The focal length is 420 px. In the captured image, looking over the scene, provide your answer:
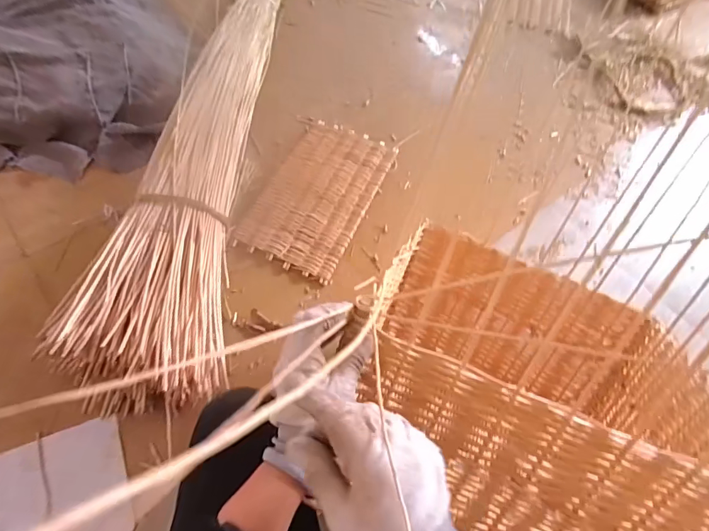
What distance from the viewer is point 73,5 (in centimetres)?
129.1

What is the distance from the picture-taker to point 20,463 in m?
0.74

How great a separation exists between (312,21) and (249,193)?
2.960 feet

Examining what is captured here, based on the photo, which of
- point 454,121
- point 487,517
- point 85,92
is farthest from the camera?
point 454,121

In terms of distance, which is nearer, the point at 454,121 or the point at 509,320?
the point at 509,320

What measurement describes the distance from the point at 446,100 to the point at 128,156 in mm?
984

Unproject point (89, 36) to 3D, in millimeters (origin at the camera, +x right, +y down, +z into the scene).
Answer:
(-782, -676, 1238)

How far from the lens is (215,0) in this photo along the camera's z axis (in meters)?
1.53

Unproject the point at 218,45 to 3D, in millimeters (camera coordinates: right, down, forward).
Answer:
(-398, -646, 1233)

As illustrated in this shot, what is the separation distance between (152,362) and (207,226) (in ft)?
1.02

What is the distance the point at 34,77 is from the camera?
112.7 centimetres

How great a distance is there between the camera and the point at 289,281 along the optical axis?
974mm

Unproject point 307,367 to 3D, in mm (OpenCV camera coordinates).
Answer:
(-41, 90, 372)

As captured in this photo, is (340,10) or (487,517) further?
(340,10)

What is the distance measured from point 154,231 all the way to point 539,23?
1.64 m

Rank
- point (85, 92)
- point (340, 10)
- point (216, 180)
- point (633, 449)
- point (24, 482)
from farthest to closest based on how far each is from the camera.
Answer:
point (340, 10) → point (85, 92) → point (216, 180) → point (24, 482) → point (633, 449)

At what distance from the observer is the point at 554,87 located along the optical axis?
4.896 feet

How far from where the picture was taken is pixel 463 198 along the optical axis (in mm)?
1178

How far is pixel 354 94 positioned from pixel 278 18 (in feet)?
1.61

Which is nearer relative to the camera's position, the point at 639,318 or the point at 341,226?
the point at 639,318

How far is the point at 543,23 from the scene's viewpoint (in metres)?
1.65

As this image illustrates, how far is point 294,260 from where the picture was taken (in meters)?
0.99

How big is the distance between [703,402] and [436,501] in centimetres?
52.0
